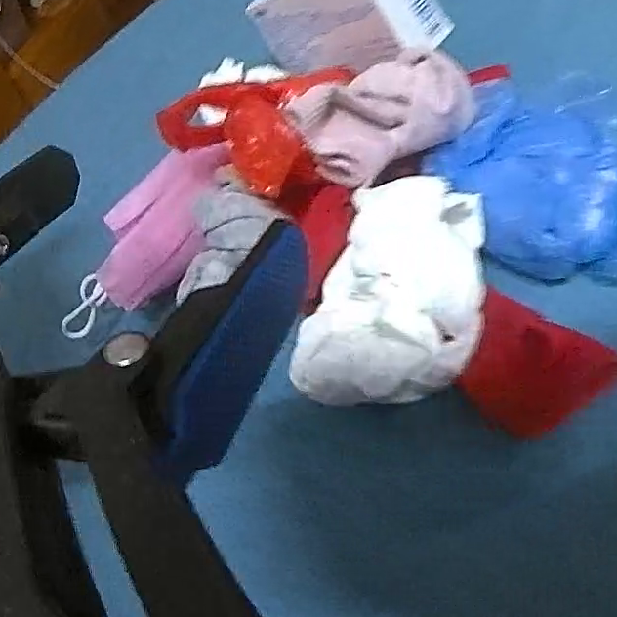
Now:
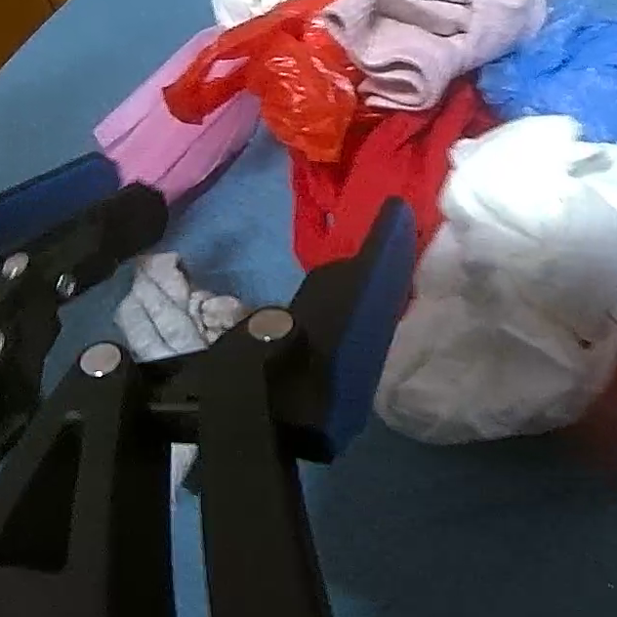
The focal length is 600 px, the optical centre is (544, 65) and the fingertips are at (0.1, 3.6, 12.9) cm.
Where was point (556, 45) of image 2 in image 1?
[482, 140]
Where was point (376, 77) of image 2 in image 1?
[323, 163]
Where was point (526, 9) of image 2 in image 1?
[454, 111]
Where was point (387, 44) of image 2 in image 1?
[333, 137]
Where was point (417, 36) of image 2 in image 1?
[359, 131]
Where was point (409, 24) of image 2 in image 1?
[356, 118]
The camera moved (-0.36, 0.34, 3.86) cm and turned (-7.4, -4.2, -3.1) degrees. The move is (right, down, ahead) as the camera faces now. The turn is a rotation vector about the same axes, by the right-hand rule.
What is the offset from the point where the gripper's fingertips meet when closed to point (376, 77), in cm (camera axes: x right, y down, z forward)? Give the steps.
In image 1: (323, 163)
Lens distortion: too large to triangulate
Depth ≈ 16.5 cm
Right of the camera = (x - centre x) * depth / focal length = (376 - 544) * 16.5 / 600 = -4.6 cm
Down from the camera = (y - centre y) * depth / focal length = (77 - 65) * 16.5 / 600 = 0.3 cm
From the fingertips = (right, down, depth) - fingertips = (-4.6, 0.3, 16.5) - (0.1, 3.6, 12.9) = (-4.7, -3.3, 3.6) cm
Between the fingers? no
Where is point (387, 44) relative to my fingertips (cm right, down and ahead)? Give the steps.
In image 1: (333, 137)
Lens distortion: too large to triangulate
Depth ≈ 16.5 cm
Right of the camera = (x - centre x) * depth / focal length = (387 - 544) * 16.5 / 600 = -4.3 cm
Down from the camera = (y - centre y) * depth / focal length = (44 - 65) * 16.5 / 600 = -0.6 cm
From the fingertips = (right, down, depth) - fingertips = (-4.3, -0.6, 16.5) - (0.1, 3.6, 12.9) = (-4.4, -4.2, 3.6) cm
Between the fingers? no
